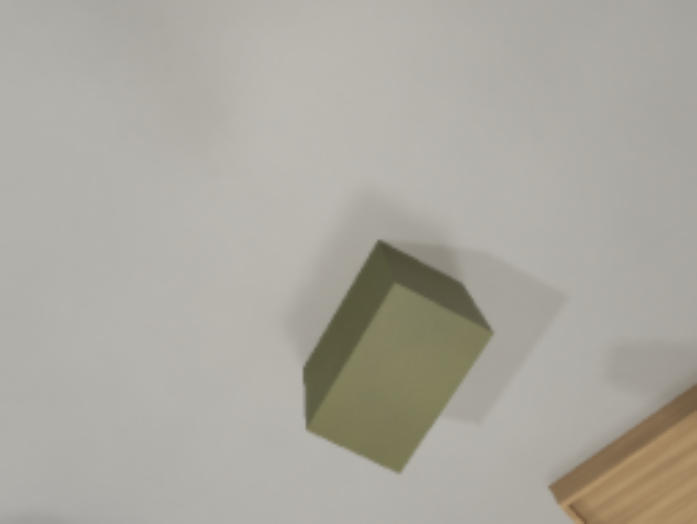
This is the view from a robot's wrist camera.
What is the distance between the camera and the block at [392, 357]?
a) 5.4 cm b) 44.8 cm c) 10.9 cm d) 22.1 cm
d
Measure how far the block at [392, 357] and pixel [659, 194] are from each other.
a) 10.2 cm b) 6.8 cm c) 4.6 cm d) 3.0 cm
a
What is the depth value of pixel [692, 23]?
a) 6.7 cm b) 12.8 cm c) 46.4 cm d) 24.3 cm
d
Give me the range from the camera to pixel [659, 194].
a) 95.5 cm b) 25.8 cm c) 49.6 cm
b
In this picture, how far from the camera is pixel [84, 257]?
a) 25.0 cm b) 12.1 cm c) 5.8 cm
a
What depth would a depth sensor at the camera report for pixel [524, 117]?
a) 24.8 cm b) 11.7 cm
a
